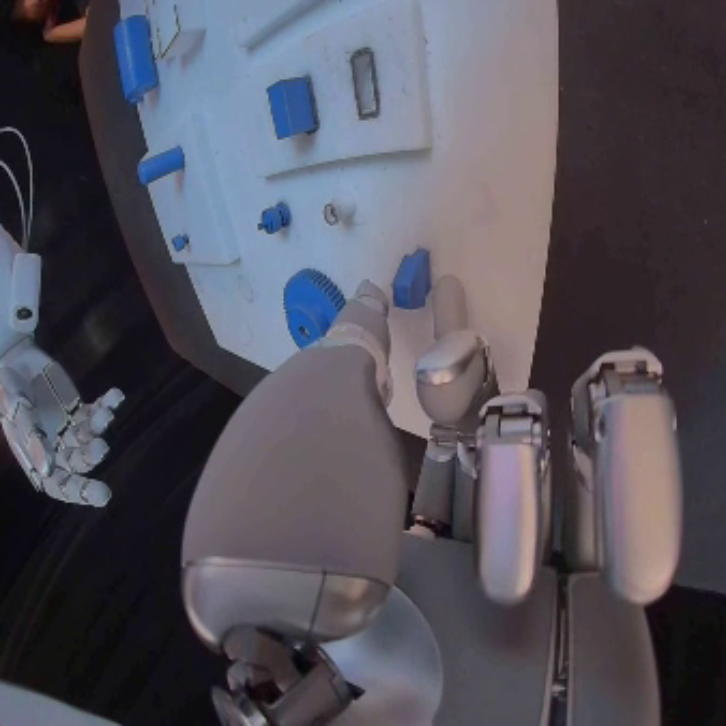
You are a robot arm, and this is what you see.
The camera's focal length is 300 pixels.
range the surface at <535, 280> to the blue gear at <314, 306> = 5.4 in
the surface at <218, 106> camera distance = 6.6 in
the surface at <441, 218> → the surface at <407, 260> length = 0.9 in
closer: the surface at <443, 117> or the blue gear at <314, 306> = the surface at <443, 117>
